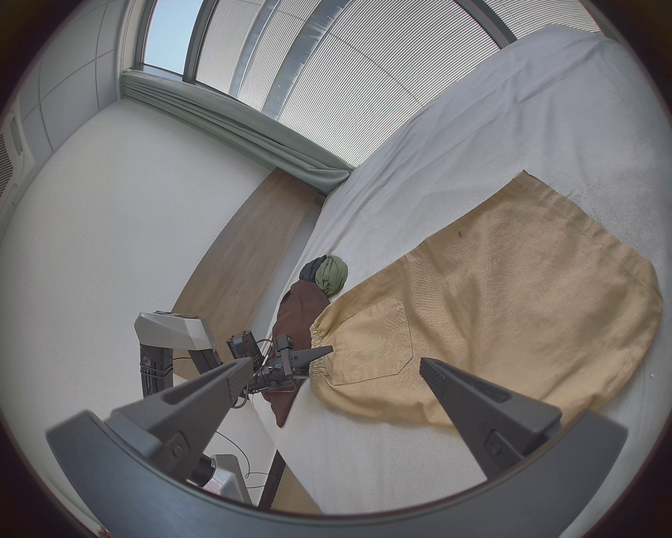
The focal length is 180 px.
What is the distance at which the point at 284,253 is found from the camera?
1097 mm

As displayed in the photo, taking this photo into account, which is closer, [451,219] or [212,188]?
[451,219]

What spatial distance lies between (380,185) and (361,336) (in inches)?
21.33

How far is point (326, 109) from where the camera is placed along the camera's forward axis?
912mm

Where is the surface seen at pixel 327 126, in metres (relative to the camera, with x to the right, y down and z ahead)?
(-0.052, -0.933, 1.004)

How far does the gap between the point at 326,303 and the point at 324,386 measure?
243 millimetres

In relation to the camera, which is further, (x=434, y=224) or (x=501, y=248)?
(x=434, y=224)

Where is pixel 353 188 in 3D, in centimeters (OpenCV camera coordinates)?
(9.3, -42.3, 89.8)

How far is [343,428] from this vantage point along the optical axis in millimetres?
232

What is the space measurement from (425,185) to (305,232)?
94.1 centimetres

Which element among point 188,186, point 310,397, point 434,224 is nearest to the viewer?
point 434,224

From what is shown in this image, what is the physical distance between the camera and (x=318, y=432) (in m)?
0.264

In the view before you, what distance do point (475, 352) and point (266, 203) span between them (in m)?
1.274

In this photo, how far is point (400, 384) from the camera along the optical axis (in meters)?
0.182

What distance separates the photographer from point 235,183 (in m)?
1.085

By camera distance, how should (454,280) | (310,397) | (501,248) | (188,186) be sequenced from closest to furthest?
1. (501,248)
2. (454,280)
3. (310,397)
4. (188,186)

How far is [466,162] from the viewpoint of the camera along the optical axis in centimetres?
28.7

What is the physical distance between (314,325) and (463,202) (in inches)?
14.63

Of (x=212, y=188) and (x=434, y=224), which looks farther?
(x=212, y=188)

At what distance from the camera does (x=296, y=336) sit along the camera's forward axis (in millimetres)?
477

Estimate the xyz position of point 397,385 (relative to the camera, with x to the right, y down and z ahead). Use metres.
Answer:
(0.072, 0.135, 0.185)

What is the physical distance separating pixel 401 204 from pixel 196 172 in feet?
4.358

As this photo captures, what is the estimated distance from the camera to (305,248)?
107.1 centimetres
